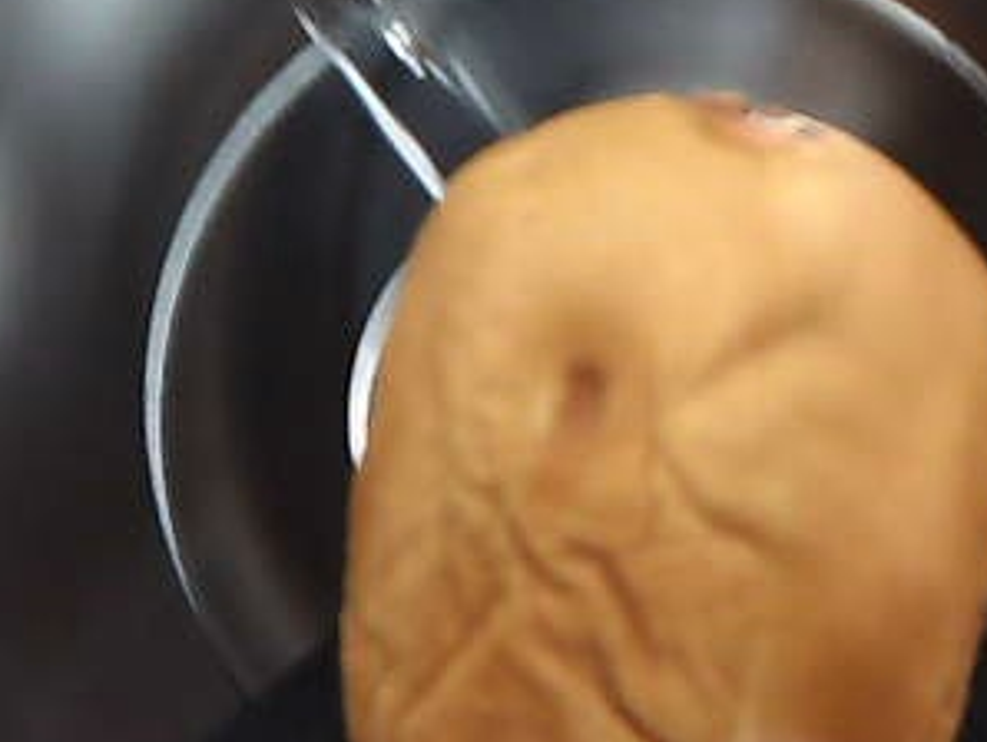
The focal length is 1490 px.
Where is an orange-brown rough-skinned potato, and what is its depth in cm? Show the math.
Location: (674, 597)
Endpoints: (349, 583), (985, 613)
Span in the image = √((985 − 349)² + (613 − 583)²) = 637 px
Actual span ≈ 4.1 cm
Distance = focal length × actual span / span in the image = 1490 × 4.1 / 637 = 9.6 cm
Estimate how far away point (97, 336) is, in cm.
15.9
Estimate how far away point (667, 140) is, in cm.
9.7
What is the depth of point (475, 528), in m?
0.093
